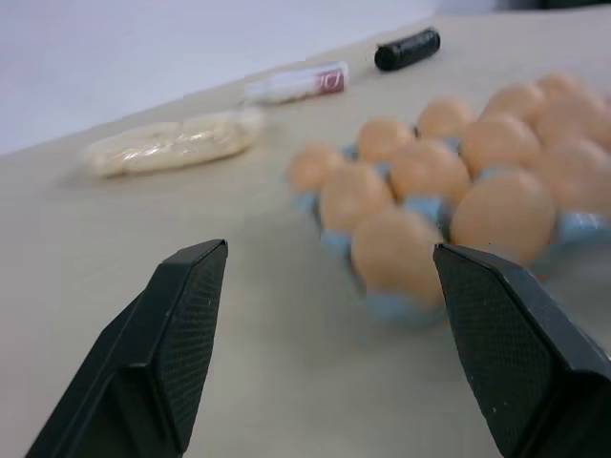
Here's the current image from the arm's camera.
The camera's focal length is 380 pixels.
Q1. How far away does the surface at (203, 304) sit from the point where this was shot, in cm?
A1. 8.0 centimeters

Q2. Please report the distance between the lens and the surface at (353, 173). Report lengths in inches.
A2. 7.5 inches

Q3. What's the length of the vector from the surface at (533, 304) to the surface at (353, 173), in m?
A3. 0.133 meters

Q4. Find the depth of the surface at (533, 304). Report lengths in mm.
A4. 66 millimeters

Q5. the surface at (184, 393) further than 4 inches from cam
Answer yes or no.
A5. No

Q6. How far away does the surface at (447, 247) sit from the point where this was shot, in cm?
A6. 9.9 centimeters

